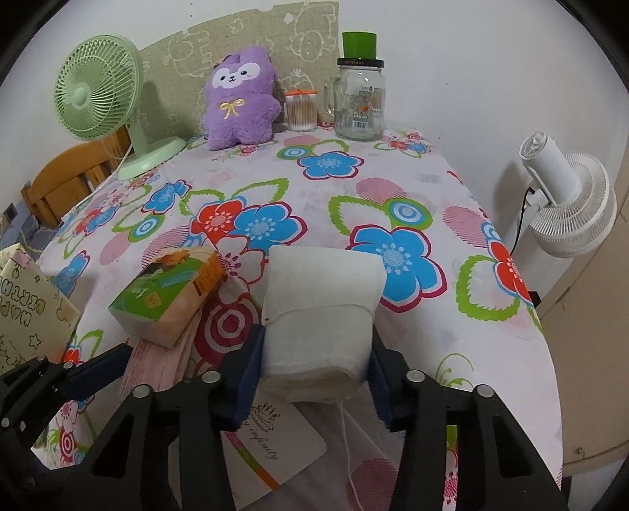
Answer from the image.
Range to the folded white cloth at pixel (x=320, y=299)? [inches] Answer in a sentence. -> Seen from the camera, the folded white cloth at pixel (x=320, y=299) lies at a depth of 4.2 inches.
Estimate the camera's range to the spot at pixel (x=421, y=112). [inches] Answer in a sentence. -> The camera sees the spot at pixel (x=421, y=112) at a depth of 15.7 inches.
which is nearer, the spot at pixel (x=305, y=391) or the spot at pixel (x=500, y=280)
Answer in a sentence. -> In the depth comparison of the spot at pixel (x=305, y=391) and the spot at pixel (x=500, y=280), the closer one is the spot at pixel (x=305, y=391).
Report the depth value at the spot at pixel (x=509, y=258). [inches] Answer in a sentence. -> The range from the camera to the spot at pixel (x=509, y=258) is 6.7 inches.
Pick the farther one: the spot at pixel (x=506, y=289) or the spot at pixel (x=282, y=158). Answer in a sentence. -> Of the spot at pixel (x=506, y=289) and the spot at pixel (x=282, y=158), the one with the larger depth is the spot at pixel (x=282, y=158).
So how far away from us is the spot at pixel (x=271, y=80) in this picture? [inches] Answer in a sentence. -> The distance between the lens and the spot at pixel (x=271, y=80) is 12.9 inches.
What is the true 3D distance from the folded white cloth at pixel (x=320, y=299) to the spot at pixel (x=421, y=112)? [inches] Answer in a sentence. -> A string stretched from the folded white cloth at pixel (x=320, y=299) to the spot at pixel (x=421, y=112) would measure 20.0 inches.
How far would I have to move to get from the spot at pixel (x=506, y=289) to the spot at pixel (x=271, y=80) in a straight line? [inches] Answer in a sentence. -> A straight line from the spot at pixel (x=506, y=289) to the spot at pixel (x=271, y=80) would be 17.8 inches long.
